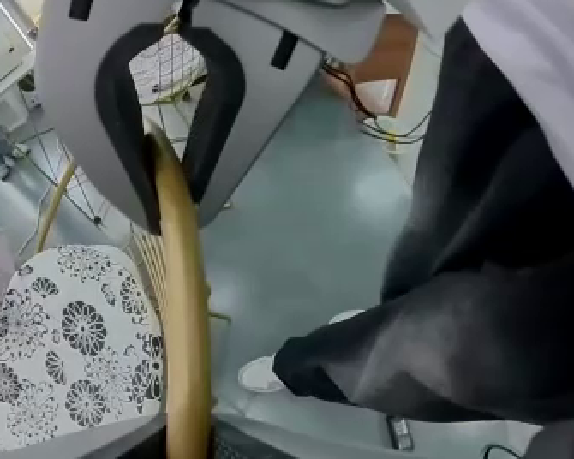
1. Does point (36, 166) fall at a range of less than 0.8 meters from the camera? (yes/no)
No.
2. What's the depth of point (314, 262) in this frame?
Depth: 0.932 meters.
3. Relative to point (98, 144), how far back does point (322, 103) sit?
The gap is 1.339 meters.
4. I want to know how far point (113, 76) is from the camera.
Around 0.074 meters.
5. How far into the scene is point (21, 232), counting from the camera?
Roughly 0.947 meters from the viewpoint.
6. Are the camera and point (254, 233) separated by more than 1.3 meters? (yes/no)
No.
